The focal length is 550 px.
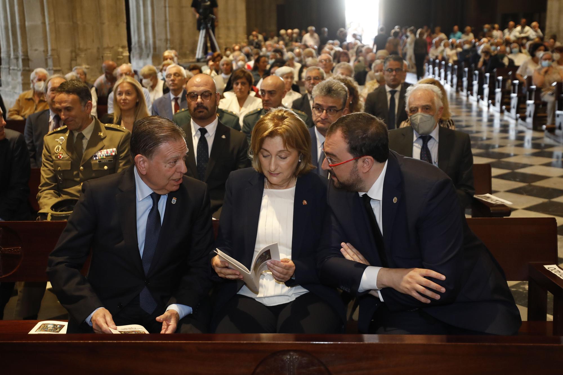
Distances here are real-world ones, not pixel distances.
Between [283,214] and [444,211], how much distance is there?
0.86 metres

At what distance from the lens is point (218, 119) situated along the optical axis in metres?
4.67

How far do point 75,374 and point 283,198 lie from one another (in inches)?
54.2

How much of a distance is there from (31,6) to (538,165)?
368 inches

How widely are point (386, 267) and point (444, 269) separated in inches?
10.5

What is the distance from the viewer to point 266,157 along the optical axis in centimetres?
293

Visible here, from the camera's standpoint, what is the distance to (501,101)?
1399 cm

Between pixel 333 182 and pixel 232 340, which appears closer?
pixel 232 340

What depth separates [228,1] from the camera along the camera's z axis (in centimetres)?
2320

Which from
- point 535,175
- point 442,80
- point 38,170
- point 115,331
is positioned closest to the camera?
point 115,331

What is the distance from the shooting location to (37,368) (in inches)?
79.5

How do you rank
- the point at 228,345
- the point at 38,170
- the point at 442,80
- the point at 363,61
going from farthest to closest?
1. the point at 442,80
2. the point at 363,61
3. the point at 38,170
4. the point at 228,345

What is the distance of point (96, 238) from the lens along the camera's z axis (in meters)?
2.73

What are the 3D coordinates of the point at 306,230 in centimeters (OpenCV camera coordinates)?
(13, 23, 288)

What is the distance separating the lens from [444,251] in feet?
7.99

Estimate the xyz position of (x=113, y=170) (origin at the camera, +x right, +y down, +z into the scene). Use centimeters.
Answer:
(-124, -12, 409)

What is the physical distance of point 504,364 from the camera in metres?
1.91

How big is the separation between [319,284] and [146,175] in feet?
3.40

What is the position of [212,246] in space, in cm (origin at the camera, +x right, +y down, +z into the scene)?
(-37, 32, 296)

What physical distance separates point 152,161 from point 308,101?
4.09 m

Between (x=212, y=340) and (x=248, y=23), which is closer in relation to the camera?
(x=212, y=340)

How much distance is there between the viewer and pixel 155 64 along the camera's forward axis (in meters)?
16.9

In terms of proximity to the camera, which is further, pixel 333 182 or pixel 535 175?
pixel 535 175
